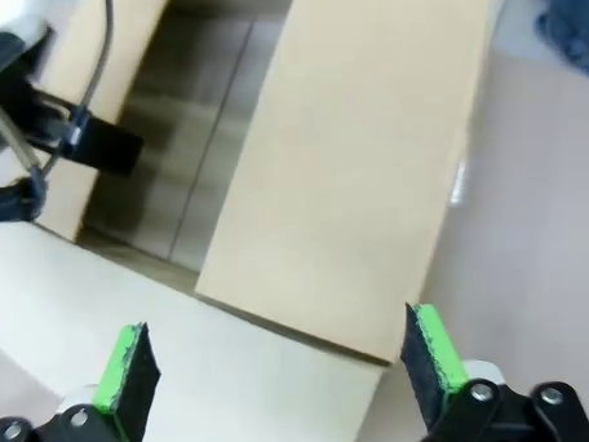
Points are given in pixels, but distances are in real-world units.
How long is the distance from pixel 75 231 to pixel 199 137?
157mm

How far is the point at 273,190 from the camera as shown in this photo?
27.1 centimetres

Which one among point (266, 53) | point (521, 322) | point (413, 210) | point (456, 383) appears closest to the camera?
point (456, 383)

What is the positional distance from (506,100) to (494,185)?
7.2 cm

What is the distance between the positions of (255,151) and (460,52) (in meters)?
0.136

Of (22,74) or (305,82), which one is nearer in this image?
(22,74)

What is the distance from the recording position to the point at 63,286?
0.327m

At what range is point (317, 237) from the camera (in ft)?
0.865

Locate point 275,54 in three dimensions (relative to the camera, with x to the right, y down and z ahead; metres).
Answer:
(-0.011, -0.102, 0.277)

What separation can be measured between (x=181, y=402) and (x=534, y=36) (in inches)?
52.89

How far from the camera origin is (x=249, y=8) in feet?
1.347

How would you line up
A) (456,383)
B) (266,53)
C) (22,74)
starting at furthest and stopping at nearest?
(266,53)
(22,74)
(456,383)

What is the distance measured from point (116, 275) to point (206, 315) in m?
0.076

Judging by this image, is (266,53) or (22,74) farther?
(266,53)

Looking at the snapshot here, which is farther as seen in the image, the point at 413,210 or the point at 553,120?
the point at 553,120

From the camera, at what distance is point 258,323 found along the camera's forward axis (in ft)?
0.906

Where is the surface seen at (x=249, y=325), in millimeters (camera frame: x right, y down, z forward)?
(-26, 62, 276)

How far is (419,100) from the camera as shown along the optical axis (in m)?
0.256

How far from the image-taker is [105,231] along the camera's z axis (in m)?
0.446

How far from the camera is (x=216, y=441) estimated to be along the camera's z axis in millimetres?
274

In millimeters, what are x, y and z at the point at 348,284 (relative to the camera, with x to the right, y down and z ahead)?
(30, 35, 257)

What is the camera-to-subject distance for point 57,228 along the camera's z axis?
32.2 cm

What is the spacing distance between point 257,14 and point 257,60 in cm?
4.8
